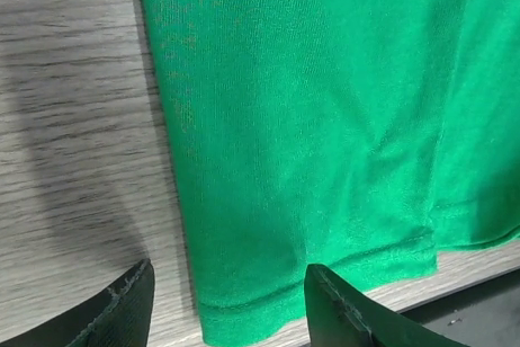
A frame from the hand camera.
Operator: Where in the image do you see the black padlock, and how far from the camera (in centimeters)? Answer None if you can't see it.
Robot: None
Operator: To center the gripper on the green t-shirt near x=331, y=91, go left or right? Reply in plain English. Answer None if you can't see it.
Robot: Right, judging by the image.
